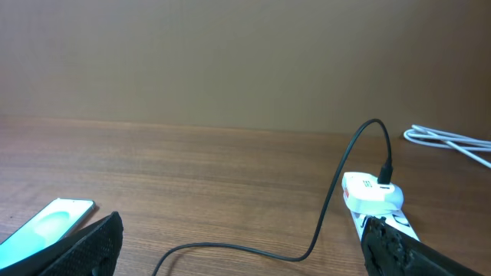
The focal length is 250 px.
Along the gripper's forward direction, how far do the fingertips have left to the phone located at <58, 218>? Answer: 18.9 cm
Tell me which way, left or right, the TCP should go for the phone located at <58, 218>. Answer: left
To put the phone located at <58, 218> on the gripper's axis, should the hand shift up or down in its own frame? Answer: down
